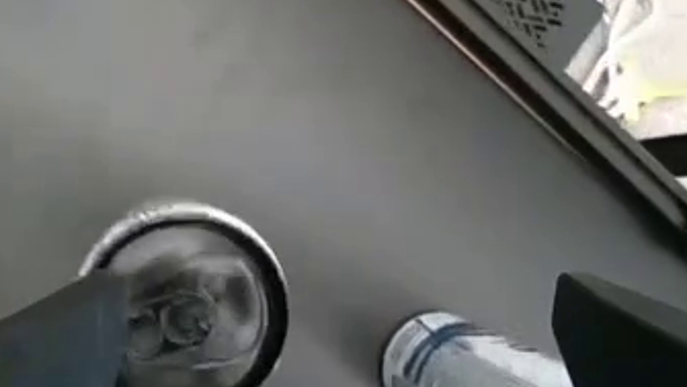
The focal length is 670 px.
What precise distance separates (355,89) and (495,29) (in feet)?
0.25

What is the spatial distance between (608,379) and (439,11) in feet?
0.88

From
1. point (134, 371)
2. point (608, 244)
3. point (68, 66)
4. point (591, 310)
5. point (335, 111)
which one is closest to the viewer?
point (591, 310)

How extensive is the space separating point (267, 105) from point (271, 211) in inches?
2.09

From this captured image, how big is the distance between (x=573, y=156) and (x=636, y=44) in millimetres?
1129

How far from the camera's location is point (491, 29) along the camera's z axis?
334 millimetres

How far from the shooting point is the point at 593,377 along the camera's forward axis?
0.10 meters

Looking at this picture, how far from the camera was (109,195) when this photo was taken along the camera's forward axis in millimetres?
297

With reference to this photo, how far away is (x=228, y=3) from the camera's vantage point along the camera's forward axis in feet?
1.02

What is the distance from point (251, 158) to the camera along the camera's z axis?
0.32 metres

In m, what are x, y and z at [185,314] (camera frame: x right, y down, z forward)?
(-0.040, 0.030, 0.160)

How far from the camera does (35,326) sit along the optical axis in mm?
74

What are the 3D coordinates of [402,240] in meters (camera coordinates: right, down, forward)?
(0.030, 0.024, 0.341)

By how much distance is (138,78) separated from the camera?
0.985ft

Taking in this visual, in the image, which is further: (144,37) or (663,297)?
(663,297)

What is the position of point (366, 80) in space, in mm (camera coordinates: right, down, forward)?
(11, -58, 333)

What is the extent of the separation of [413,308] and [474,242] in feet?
0.16

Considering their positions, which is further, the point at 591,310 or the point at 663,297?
the point at 663,297

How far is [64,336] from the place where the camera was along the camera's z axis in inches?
3.05

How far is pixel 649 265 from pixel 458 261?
0.12m

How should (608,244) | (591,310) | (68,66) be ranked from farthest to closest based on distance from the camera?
(608,244) → (68,66) → (591,310)

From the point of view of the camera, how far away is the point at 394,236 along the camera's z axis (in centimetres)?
34.0

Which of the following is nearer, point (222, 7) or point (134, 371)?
point (134, 371)
